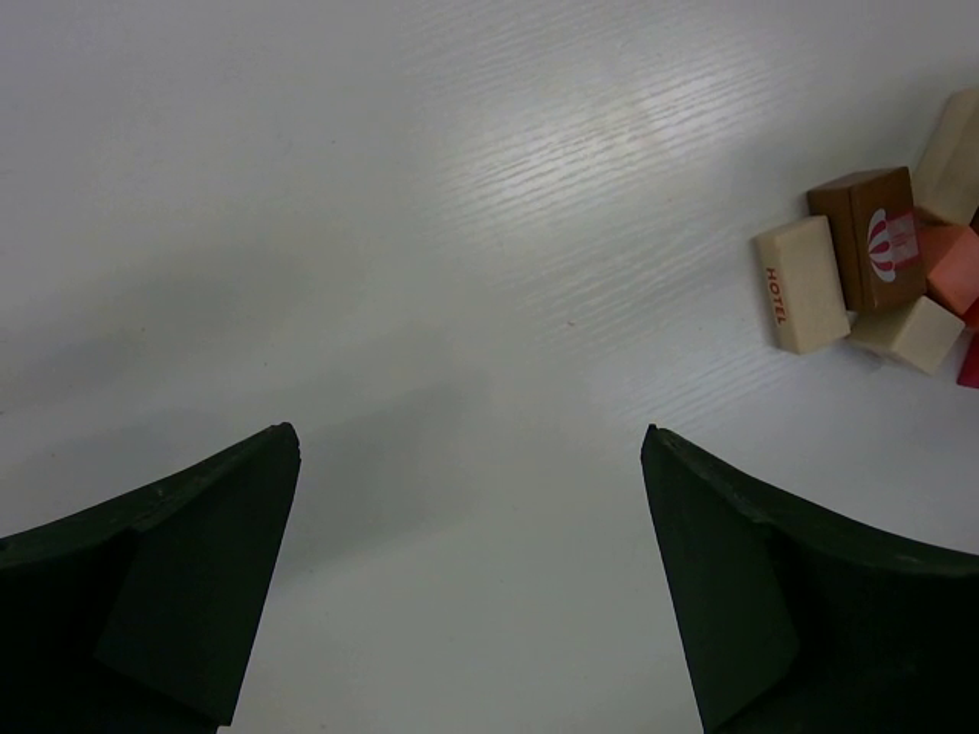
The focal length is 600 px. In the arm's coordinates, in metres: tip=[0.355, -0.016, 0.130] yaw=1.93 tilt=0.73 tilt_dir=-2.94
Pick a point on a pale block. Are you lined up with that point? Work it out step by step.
Pale block: pixel (797, 256)
Where the gripper would land if lowered straight down: (441, 367)
Offset right in the picture: about 0.164 m
Offset up in the picture: about 0.049 m
Picture right, in the arm's axes = (cos(yaw), sin(yaw)) = (cos(1.93), sin(1.93)) = (-0.352, 0.936)
Picture up, in the arm's axes = (-sin(yaw), cos(yaw)) = (-0.936, -0.352)
Move = offset right * picture right + offset up * picture up = 0.164 * (-0.352, 0.936) + 0.049 * (-0.936, -0.352) = (-0.104, 0.136) m
Target = tip + move = (0.355, -0.016) + (-0.104, 0.136) = (0.251, 0.120) m
Length of the move = sqrt((-0.104)^2 + 0.136^2) = 0.171 m
Lined up (within 0.02 m)? 0.171 >= 0.02, so no
